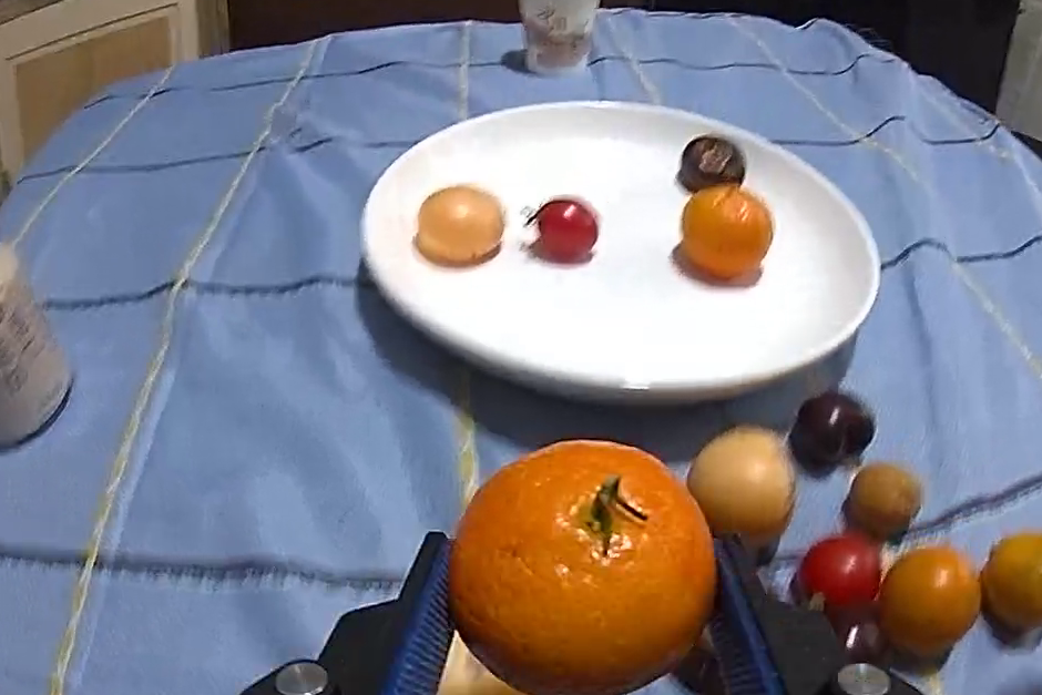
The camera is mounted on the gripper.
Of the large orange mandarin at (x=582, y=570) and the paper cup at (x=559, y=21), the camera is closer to the large orange mandarin.
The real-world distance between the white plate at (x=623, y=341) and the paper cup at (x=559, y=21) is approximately 35.3 centimeters.
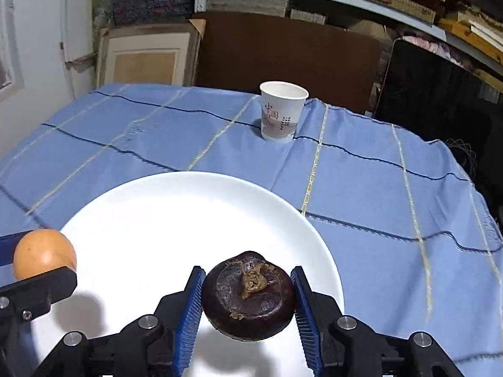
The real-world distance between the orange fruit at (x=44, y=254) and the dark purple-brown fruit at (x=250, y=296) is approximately 10.4 centimeters.
